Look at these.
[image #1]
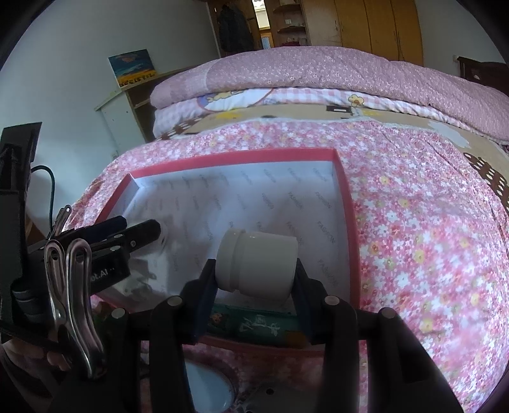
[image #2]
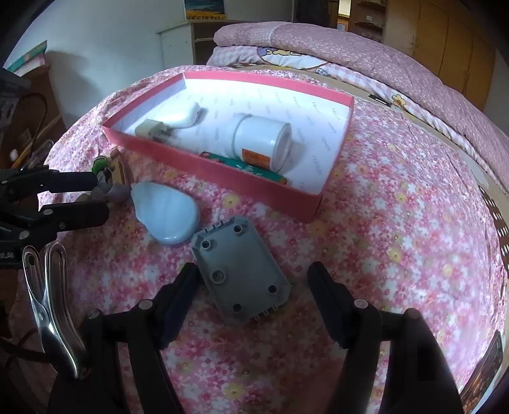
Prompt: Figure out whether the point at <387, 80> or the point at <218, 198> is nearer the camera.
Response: the point at <218, 198>

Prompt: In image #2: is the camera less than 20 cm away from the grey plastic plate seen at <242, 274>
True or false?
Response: true

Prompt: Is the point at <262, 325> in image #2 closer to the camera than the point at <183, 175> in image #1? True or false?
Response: true

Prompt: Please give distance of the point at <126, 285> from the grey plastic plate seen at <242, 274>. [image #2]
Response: around 8.7 cm

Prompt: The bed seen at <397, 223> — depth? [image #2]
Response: around 13.2 cm

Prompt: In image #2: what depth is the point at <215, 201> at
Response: around 14.8 cm

